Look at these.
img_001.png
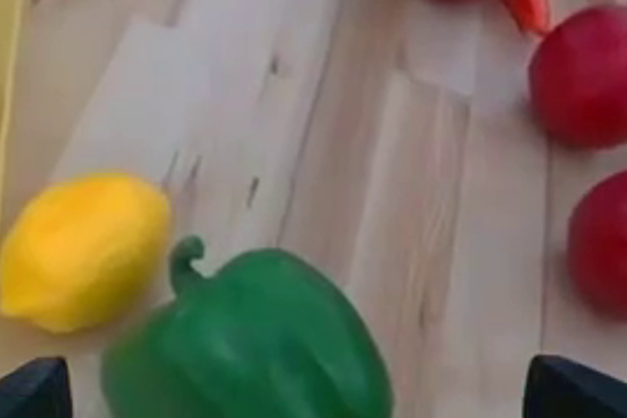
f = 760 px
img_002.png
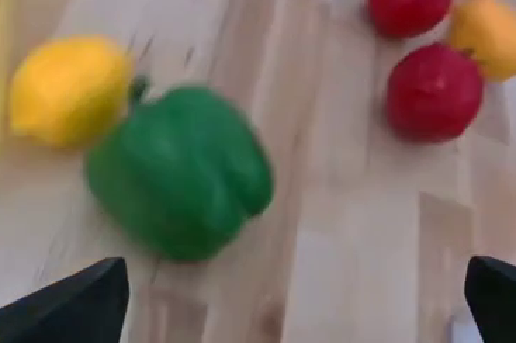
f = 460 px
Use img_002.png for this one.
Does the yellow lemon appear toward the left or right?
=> left
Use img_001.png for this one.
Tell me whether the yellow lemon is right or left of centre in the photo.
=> left
